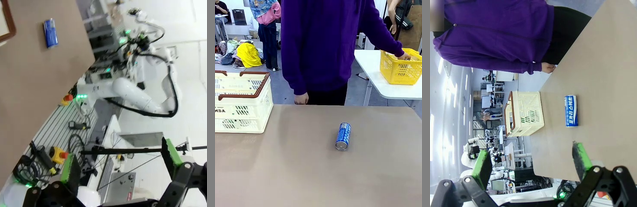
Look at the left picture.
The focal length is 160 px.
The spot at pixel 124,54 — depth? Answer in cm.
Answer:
approximately 280.9cm
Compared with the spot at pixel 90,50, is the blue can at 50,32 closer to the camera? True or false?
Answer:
true
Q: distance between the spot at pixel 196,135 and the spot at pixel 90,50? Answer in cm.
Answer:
approximately 241.6cm
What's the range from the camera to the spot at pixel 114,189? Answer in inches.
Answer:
approximately 44.5in
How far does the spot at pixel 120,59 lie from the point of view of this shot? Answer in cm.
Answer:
approximately 274.6cm
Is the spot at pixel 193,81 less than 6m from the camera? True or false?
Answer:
true
